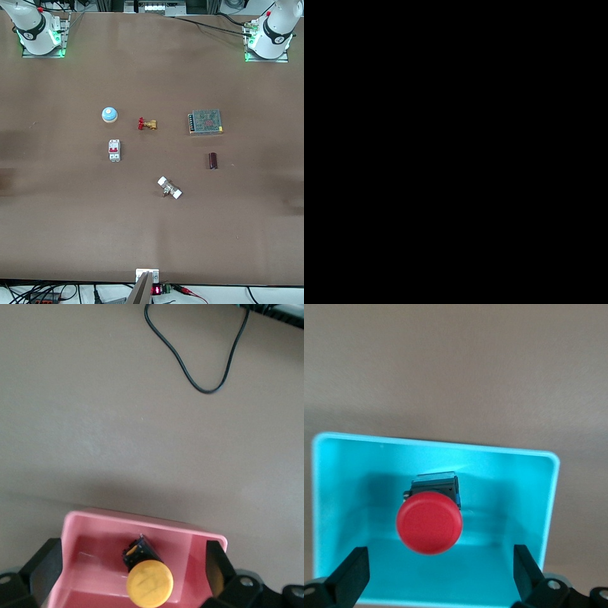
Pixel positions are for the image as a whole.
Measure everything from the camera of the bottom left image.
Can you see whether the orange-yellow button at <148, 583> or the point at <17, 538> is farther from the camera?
the point at <17, 538>
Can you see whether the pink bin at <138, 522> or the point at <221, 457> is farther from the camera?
the point at <221, 457>
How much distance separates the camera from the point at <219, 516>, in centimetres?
~29.4cm
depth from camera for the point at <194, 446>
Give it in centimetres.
~29.3cm
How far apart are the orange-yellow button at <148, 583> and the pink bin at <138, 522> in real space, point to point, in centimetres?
~4.9cm
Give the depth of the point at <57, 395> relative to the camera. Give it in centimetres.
~27.1cm
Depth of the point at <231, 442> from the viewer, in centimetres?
~30.0cm
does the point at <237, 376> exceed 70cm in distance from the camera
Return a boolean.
false
